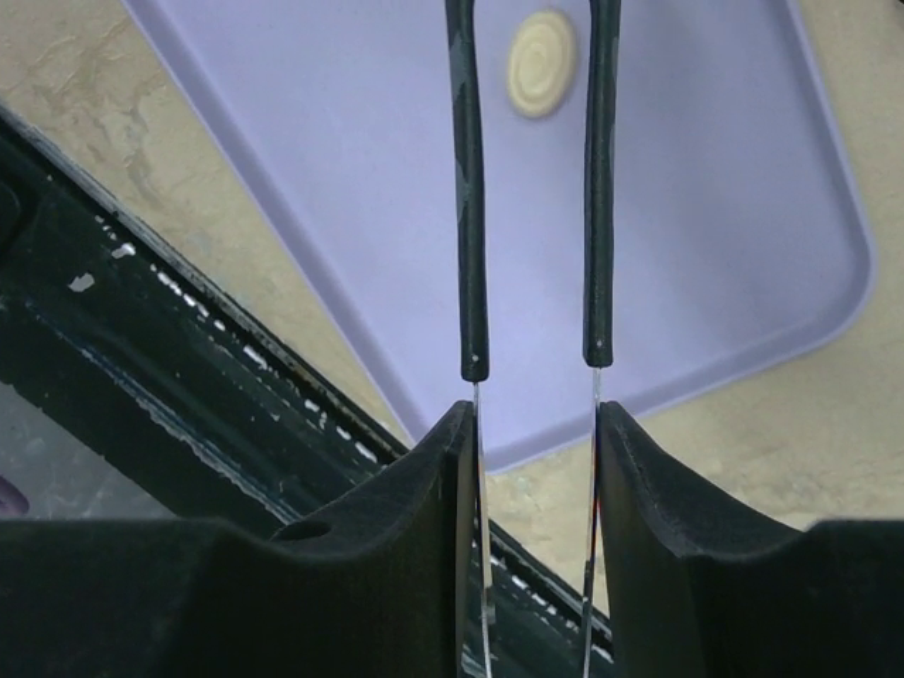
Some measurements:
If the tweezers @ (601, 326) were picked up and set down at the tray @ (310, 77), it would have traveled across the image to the left.
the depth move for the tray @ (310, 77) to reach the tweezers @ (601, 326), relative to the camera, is closer
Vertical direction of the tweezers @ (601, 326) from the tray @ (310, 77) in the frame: down
